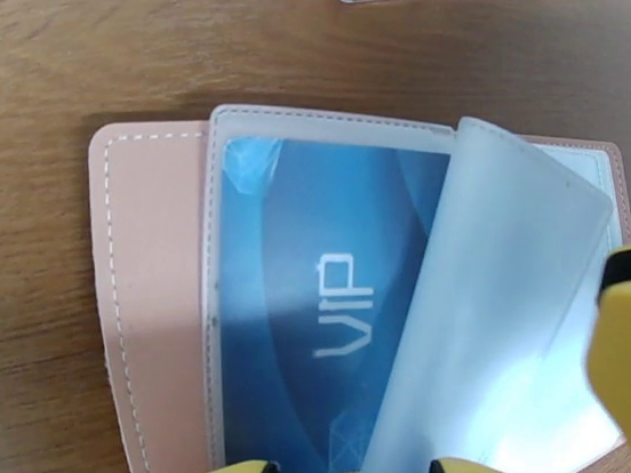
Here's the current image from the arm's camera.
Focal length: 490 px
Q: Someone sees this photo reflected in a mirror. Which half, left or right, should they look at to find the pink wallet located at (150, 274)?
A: Right.
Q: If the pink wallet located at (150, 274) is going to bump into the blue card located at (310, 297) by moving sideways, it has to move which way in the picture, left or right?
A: Right.
